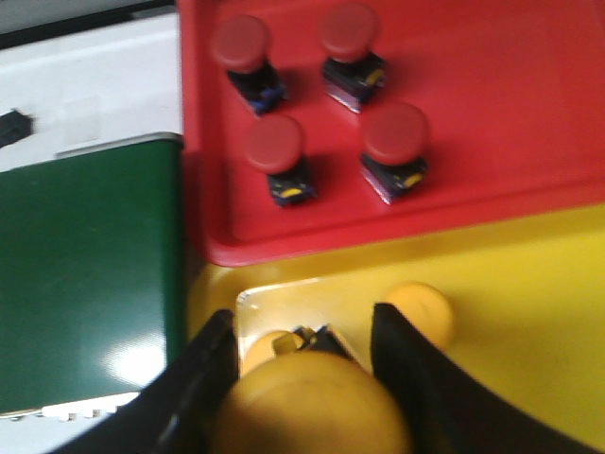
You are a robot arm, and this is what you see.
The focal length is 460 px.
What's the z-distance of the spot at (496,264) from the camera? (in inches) Close to 12.0 inches.
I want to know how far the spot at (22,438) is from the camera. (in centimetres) Approximately 32.6 centimetres.
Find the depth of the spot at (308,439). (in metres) Approximately 0.080 metres.
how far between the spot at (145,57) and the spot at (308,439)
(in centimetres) approx 38.0 centimetres
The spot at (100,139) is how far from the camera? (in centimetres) 37.5 centimetres from the camera.
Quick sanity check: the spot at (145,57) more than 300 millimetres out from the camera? yes
